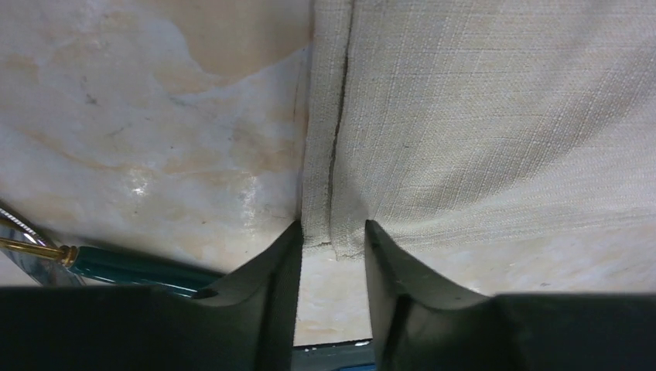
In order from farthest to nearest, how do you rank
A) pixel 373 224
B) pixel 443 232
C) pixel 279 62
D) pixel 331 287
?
1. pixel 331 287
2. pixel 443 232
3. pixel 373 224
4. pixel 279 62

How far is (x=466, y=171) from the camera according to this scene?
140mm

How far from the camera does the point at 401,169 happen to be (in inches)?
5.23

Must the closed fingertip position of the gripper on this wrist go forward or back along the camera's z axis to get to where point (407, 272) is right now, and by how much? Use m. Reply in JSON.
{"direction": "back", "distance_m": 0.061}

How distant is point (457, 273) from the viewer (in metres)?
0.21

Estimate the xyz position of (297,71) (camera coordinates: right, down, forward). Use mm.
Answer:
(-10, -33, 97)

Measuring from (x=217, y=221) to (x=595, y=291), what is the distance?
32.6 cm

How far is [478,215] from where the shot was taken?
0.544 ft

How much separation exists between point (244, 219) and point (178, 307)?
10.7cm

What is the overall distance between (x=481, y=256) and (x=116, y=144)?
196 mm

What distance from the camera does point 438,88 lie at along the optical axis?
108 mm

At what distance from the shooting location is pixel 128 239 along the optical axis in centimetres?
13.7

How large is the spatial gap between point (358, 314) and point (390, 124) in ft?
0.55

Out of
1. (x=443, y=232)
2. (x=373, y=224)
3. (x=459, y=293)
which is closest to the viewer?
(x=459, y=293)

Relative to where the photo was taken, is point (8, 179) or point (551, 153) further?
point (551, 153)

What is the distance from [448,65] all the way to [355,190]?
59 millimetres

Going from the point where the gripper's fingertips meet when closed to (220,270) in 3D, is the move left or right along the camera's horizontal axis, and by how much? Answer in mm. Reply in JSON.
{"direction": "left", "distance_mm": 56}

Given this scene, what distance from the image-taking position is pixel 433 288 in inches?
2.95

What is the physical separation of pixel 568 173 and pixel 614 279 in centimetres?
19.8

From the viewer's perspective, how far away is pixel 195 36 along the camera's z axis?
0.09 meters

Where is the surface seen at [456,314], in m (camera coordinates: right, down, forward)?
(0.016, 0.017, 0.043)

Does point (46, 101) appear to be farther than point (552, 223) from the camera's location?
No

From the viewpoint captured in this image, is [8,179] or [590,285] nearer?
[8,179]

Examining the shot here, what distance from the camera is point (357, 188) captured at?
136 mm

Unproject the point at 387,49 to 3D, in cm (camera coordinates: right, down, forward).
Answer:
(1.5, -3.9, 9.6)

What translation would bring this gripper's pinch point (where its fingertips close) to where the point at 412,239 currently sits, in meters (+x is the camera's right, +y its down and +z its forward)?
(0.041, 0.009, 0.023)

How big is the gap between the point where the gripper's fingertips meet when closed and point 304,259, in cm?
3.3
